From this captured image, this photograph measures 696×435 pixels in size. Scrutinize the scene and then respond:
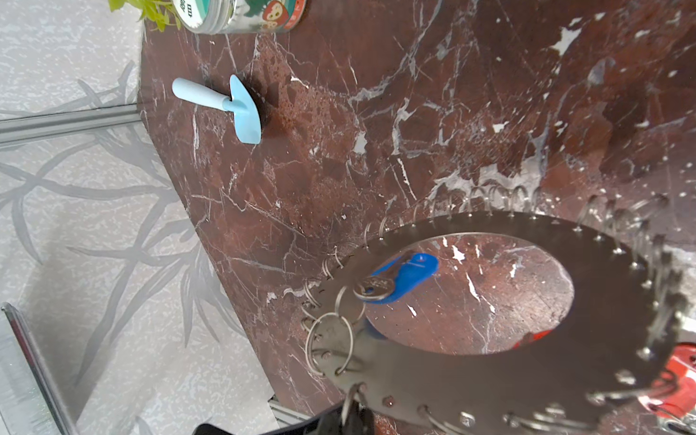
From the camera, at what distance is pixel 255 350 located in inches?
27.69

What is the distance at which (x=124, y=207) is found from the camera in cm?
70.8

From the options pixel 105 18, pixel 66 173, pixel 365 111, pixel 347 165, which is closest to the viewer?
pixel 365 111

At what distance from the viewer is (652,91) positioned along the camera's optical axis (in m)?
0.162

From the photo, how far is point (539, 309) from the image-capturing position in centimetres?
22.8

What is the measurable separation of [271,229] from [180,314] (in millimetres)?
415

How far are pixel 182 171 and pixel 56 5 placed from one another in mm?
280

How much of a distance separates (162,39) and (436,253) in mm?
519

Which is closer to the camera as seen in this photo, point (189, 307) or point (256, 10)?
point (256, 10)

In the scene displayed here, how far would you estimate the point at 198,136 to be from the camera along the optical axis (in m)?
0.536

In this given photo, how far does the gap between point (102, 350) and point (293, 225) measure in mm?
523

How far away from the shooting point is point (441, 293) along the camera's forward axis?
284 millimetres

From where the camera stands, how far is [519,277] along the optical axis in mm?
231

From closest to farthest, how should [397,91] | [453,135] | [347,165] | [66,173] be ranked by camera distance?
[453,135] → [397,91] → [347,165] → [66,173]

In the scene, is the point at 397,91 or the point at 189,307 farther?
the point at 189,307

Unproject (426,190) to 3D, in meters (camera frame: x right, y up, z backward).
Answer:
(0.062, 0.020, -0.263)

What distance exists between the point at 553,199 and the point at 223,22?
0.856 feet

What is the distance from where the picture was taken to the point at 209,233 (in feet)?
2.138

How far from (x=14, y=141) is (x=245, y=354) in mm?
629

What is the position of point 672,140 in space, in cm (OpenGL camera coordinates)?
(15.4, 3.4, -16.2)

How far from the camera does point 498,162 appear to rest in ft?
0.717

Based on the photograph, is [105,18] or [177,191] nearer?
[105,18]

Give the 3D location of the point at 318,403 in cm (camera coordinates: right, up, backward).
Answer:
(-5.4, -31.3, -54.8)
